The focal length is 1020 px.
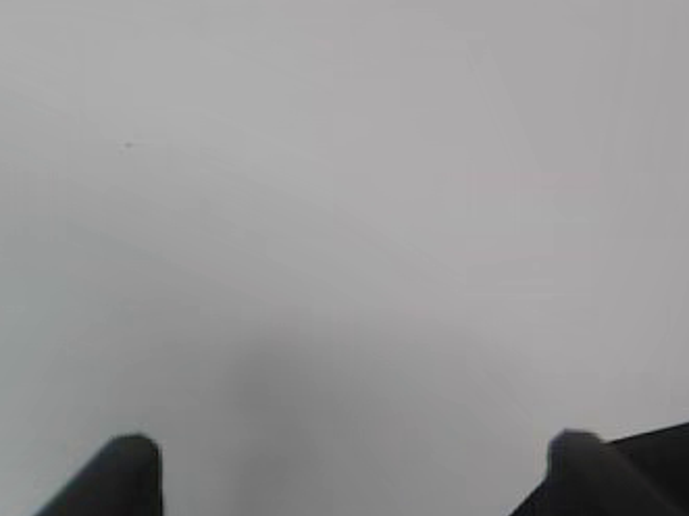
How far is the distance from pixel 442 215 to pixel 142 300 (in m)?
0.101

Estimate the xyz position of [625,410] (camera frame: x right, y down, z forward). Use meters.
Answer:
(0.099, 0.054, 0.363)

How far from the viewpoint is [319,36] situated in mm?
323

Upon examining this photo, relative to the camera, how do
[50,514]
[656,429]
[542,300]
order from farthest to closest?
[656,429] → [542,300] → [50,514]

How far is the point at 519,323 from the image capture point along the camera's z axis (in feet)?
1.147

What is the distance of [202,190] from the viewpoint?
1.052ft

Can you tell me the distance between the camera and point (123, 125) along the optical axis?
31.3 centimetres

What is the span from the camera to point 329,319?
0.335 m

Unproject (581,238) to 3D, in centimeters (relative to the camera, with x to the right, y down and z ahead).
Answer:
(8.1, -0.7, 35.1)

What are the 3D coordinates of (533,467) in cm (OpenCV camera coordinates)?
(6.6, 7.3, 35.8)

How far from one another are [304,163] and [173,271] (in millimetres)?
54

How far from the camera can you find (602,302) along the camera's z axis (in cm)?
35.5

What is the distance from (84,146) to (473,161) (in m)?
0.125

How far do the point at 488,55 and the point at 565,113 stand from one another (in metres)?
0.033

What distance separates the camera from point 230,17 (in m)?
0.316

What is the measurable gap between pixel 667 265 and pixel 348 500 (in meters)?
0.137

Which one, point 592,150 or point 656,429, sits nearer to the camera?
point 592,150

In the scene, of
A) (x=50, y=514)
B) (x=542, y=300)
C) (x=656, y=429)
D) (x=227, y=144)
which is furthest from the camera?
(x=656, y=429)

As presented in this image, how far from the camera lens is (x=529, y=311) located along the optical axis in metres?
0.350

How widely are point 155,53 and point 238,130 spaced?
0.034m

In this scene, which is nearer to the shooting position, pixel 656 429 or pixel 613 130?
pixel 613 130

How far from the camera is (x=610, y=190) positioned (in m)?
0.351
